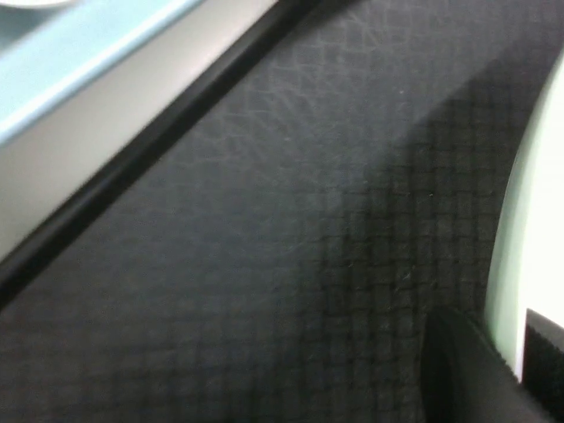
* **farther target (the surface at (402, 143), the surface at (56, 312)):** The surface at (402, 143)
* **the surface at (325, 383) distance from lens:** 21.6 cm
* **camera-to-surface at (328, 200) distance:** 22.4 cm
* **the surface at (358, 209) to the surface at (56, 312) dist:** 12.7 cm
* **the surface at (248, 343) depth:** 21.3 cm
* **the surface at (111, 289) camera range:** 20.5 cm
